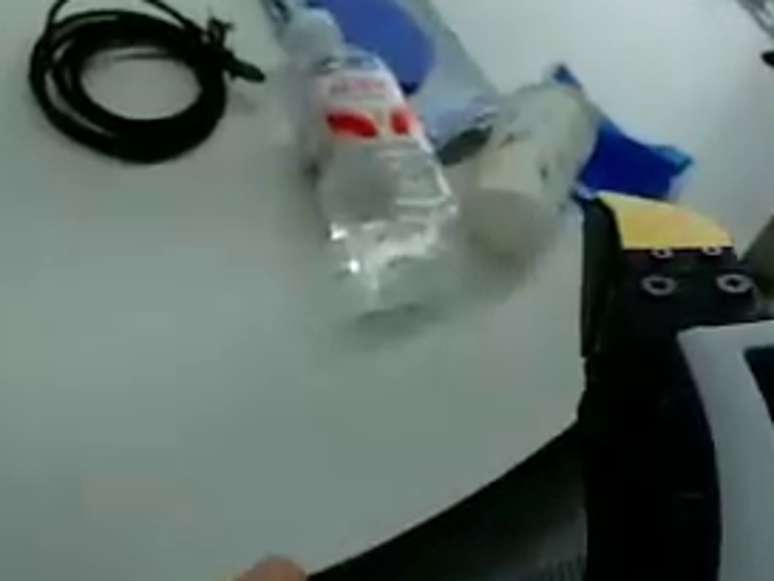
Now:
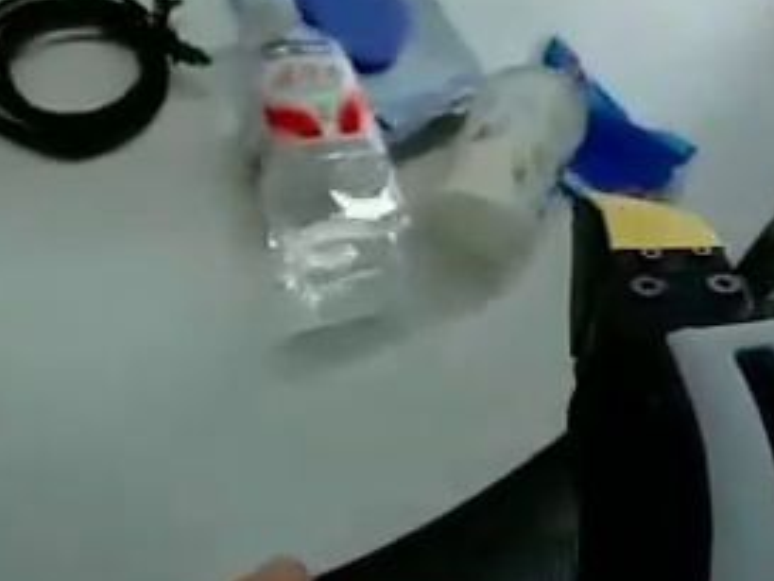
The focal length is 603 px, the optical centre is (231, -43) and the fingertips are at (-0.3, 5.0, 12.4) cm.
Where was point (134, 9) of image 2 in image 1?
[191, 31]
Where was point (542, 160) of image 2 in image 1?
[564, 163]
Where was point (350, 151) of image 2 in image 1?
[402, 150]
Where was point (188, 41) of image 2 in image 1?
[244, 59]
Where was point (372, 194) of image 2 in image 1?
[423, 187]
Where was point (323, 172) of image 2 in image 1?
[380, 168]
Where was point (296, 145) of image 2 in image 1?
[355, 145]
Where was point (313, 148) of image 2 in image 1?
[370, 148]
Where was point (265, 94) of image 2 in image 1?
[323, 102]
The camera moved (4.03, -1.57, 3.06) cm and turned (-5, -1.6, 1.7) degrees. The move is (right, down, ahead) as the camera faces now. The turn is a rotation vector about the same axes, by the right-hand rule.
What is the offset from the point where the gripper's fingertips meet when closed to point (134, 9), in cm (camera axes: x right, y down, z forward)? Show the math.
Match in image 1: (191, 31)
Lens distortion: small
With the camera's turn undone = (191, 31) rotated by (5, 1.6, -1.7) degrees = (210, -21)
Disparity in x = 210 - 134 = 76 px
Pixels from centre = 210 - 231 = -21 px
Depth = (focal length * move right - pixels from centre * move ahead) / disparity = (603 * 4.03 - (-21) * 3.06) / 76 = (2430.09 - (-64.26)) / 76 = 2494.35 / 76 = 32.8 cm
Right of the camera = (x - centre x) * depth / focal length = (134 - 231) * 32.8 / 603 = -5.3 cm
Down from the camera = (y - centre y) * depth / focal length = (9 - (-43)) * 32.8 / 603 = 2.8 cm
Offset = (right, down, depth) - fingertips = (-5.3, 2.8, 32.8) - (-0.3, 5.0, 12.4) = (-5.0, -2.2, 20.4) cm
Is that point where the fingertips would close? no
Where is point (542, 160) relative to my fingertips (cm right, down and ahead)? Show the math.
Match in image 1: (564, 163)
Lens distortion: too large to triangulate
Estimated depth ~ 24.2 cm
Right of the camera ~ 14.4 cm
Down from the camera ~ 9.4 cm
Offset = (right, down, depth) - fingertips = (14.4, 9.4, 24.2) - (-0.3, 5.0, 12.4) = (14.7, 4.4, 11.8) cm
Is that point where the fingertips would close? no
